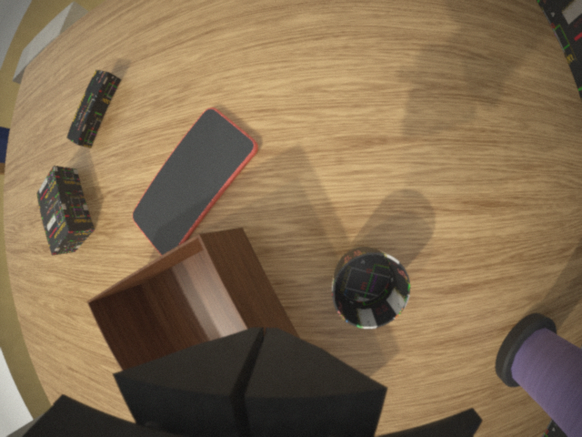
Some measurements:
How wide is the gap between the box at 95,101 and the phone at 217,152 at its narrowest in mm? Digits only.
128

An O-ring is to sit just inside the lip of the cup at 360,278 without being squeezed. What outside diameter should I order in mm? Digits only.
51

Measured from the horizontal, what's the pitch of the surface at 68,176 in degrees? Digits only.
90

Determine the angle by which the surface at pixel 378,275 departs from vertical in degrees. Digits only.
90

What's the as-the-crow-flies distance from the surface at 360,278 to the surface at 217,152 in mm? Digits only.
167

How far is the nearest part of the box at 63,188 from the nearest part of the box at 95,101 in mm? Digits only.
35

